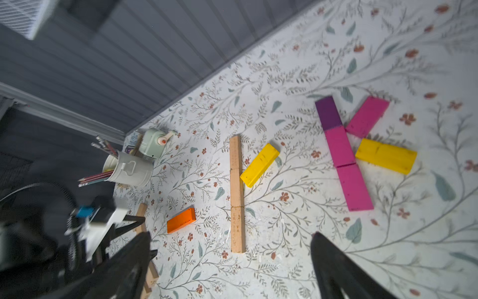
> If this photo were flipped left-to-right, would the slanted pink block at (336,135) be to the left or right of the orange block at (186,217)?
left
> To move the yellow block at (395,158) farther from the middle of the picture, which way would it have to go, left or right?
right
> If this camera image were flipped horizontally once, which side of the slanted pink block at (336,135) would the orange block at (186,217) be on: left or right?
right
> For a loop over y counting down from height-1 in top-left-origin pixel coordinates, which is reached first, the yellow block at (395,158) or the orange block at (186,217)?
the orange block
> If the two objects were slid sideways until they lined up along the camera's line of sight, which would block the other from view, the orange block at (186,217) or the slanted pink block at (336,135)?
the slanted pink block
